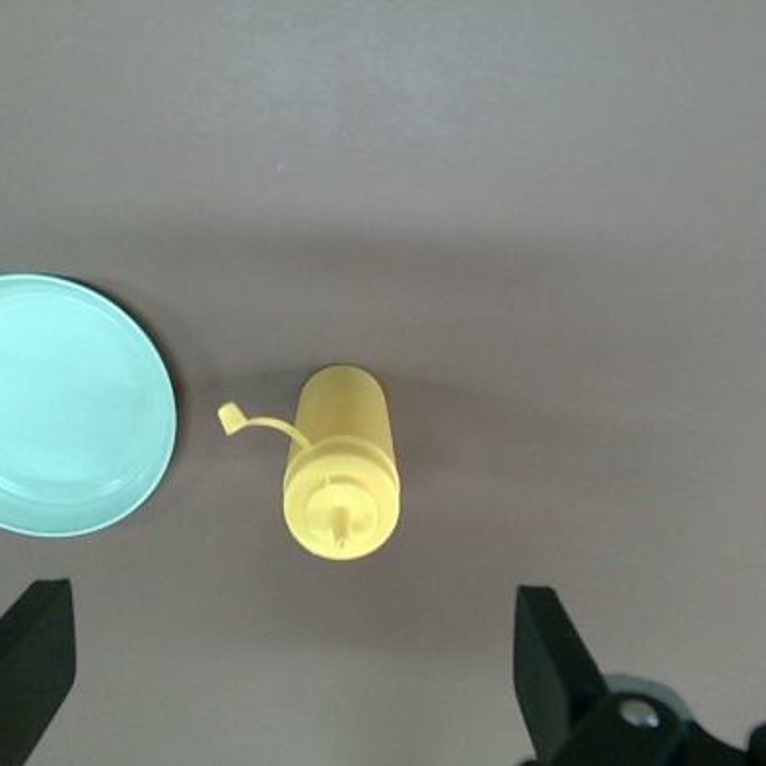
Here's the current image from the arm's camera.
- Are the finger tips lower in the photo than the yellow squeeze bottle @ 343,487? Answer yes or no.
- Yes.
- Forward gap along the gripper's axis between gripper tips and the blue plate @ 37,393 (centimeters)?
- The blue plate @ 37,393 is 38.7 centimeters ahead.
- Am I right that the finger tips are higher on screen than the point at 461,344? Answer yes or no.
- No.
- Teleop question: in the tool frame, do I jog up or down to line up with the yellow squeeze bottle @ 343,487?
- You'd move down.
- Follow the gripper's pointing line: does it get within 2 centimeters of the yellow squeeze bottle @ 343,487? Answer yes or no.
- No.
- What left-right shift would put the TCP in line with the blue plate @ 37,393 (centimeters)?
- About 21.5 centimeters to the left, I think.
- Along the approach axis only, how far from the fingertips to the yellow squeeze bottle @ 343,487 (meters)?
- That'd be 0.217 meters.
